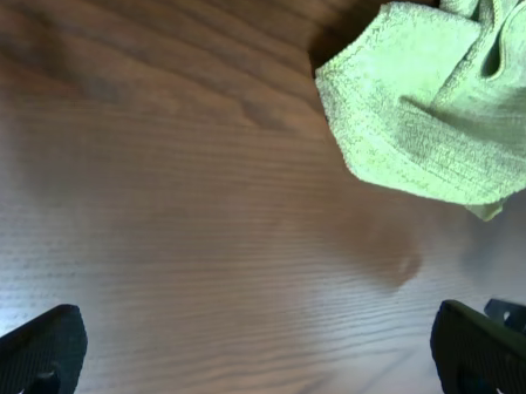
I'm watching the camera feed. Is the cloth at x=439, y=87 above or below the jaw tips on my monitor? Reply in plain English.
In the picture, the cloth at x=439, y=87 is above the jaw tips.

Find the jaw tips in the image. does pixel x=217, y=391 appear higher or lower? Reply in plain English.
In the image, pixel x=217, y=391 appears lower than the jaw tips.

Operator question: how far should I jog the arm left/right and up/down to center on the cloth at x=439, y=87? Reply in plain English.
Move 133 mm to the right and 18 mm up to align with the cloth at x=439, y=87.

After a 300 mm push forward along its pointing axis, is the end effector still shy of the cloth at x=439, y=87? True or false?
False.

